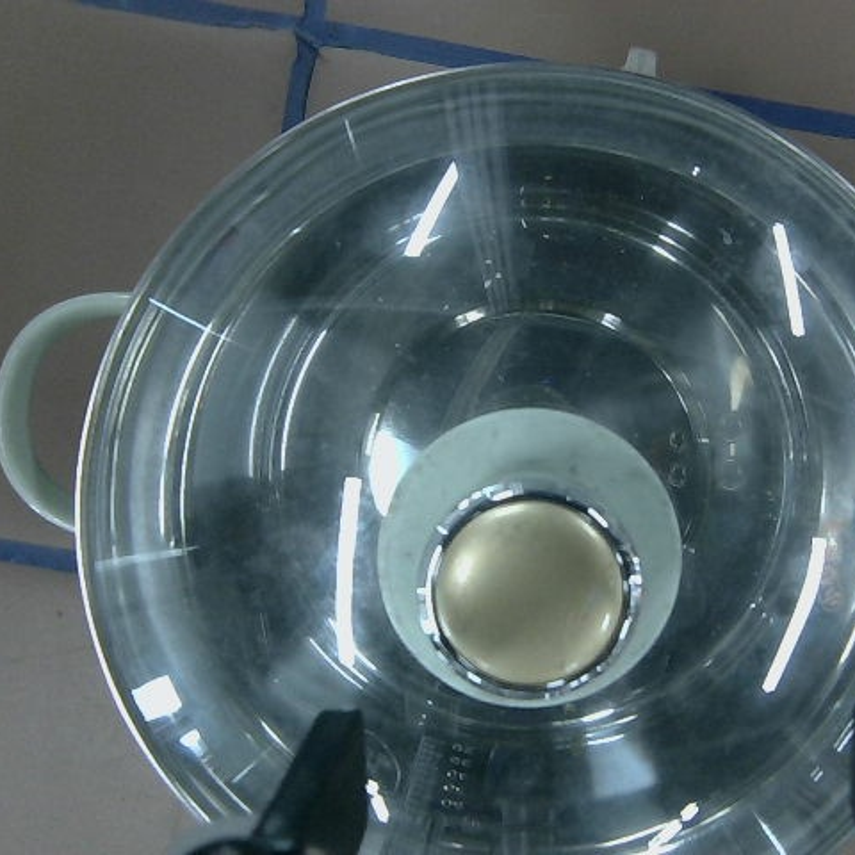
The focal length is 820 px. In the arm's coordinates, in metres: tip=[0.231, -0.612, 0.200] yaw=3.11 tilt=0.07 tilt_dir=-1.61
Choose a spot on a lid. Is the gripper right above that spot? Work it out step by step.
Lid: pixel (531, 426)
Spot straight below the gripper: (571, 550)
Gap right in the image ≈ -0.013 m
Gap up in the image ≈ 0.059 m
Image right, in the arm's axes = (cos(yaw), sin(yaw)) = (cos(3.11), sin(3.11)) = (-1.000, 0.032)
Image up, in the arm's axes = (-sin(yaw), cos(yaw)) = (-0.032, -1.000)
Move = gap right * image right + gap up * image up = -0.013 * (-1.000, 0.032) + 0.059 * (-0.032, -1.000) = (0.011, -0.059) m
Goal = tip + move = (0.231, -0.612) + (0.011, -0.059) = (0.242, -0.671) m
Distance to move = sqrt(0.011^2 + (-0.059)^2) = 0.060 m
Lined up (within 0.02 m)? 0.060 >= 0.02, so no
